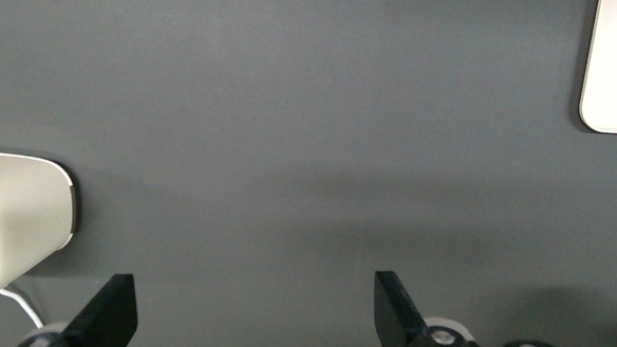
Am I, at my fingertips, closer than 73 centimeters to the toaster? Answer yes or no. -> Yes
